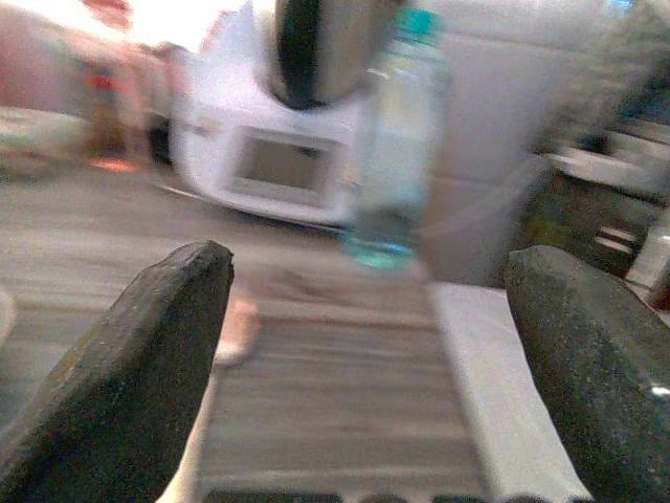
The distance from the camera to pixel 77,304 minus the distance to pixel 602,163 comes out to -7.1 inches.
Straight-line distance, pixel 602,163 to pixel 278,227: 14.8 inches.
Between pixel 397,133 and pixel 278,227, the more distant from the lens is pixel 278,227.
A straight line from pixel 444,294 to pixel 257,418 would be 9.0 inches long.
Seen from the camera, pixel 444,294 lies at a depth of 15.8 inches.
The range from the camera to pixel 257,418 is 9.2 inches.
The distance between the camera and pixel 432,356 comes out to 12.0 inches.
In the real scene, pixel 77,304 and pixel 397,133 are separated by 11.2 inches, point to point.
